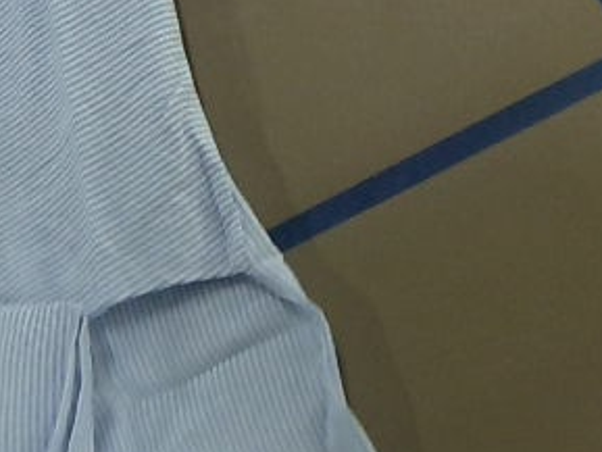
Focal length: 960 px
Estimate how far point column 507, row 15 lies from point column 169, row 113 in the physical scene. ~123 mm
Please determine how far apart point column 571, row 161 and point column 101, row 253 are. ~165 mm
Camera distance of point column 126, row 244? ~344 mm
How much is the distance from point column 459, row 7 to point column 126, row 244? ~144 mm
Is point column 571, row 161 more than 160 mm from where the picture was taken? yes
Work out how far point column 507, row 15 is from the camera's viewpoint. ~330 mm
